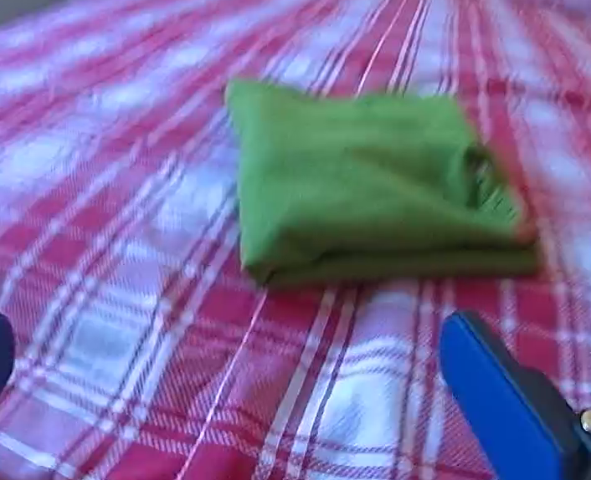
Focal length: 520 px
Prompt: Where along the depth axis is point [328, 351], counting from the camera? In mm, please.
Response: 265 millimeters.

Prompt: Can you estimate how far point [398, 282] is from point [44, 170]? In mm, please.
Response: 278 millimeters.

Prompt: Which one is closer to the lens, point [87, 7] or point [44, 170], in this image?
Response: Point [44, 170].

Prompt: Which object lies further away from the lens, point [417, 472] or point [202, 130]?
Response: Point [202, 130].

Prompt: Depth estimate for point [269, 281], please. In mm, please.
Response: 289 millimeters.

